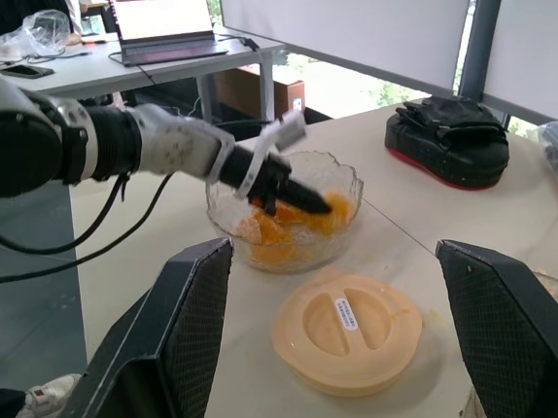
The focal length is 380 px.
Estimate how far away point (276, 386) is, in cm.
32.3
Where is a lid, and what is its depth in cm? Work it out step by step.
Pixel: (347, 330)
Edge pixels: (285, 303), (406, 364)
Apparent size = √((406 − 285)² + (364 − 303)²) = 136 px
Physical size ≈ 12.1 cm
Depth = focal length × physical size / apparent size = 380 × 12.1 / 136 = 33.8 cm
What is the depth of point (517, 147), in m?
0.681
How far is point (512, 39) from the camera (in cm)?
85.5
